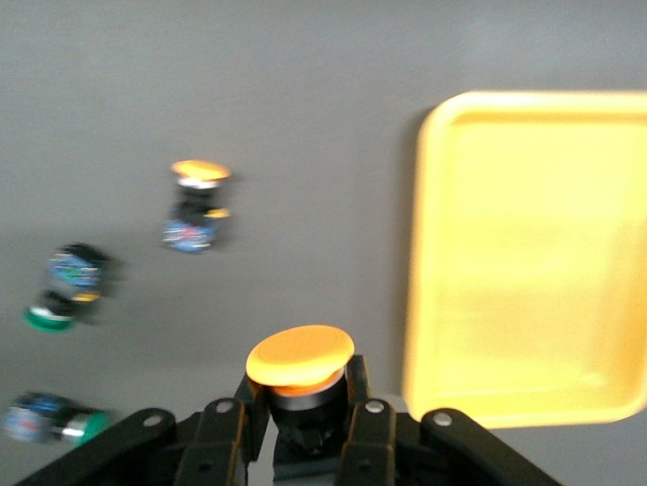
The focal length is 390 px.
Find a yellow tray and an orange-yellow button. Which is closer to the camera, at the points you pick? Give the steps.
Yellow tray: at (527, 326), depth ≈ 41.3 cm
Orange-yellow button: at (299, 356), depth ≈ 14.0 cm
Depths: 14.0 < 41.3
Closer to the camera: orange-yellow button
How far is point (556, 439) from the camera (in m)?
0.463
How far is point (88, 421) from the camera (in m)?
0.391
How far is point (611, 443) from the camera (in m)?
0.470
